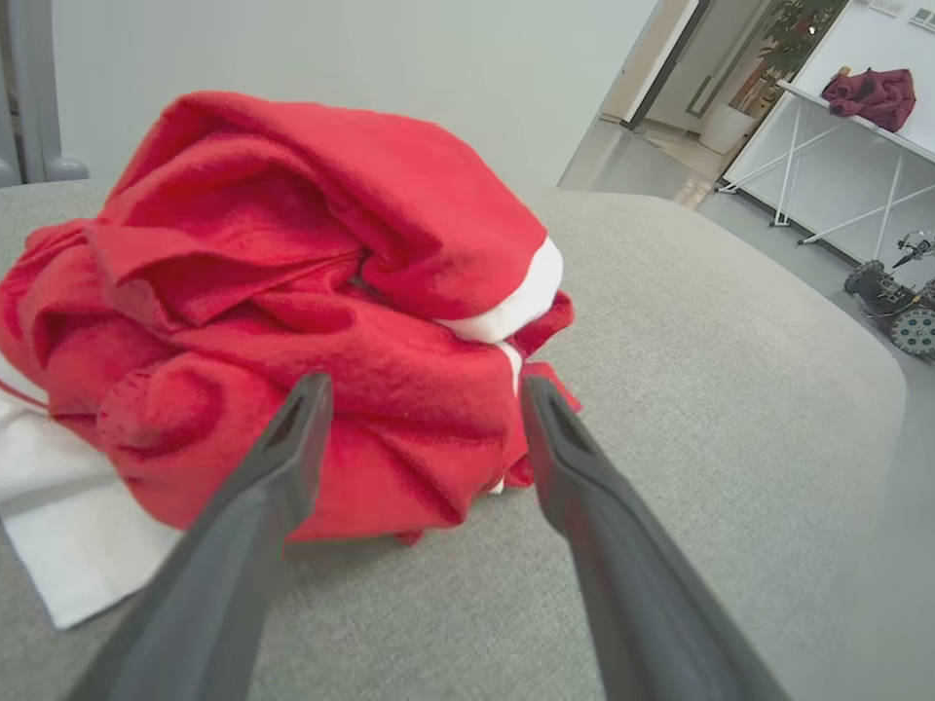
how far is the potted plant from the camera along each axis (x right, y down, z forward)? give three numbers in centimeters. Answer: (282.2, -227.7, 337.0)
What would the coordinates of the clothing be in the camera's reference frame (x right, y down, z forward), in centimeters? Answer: (264.9, -143.1, 258.1)
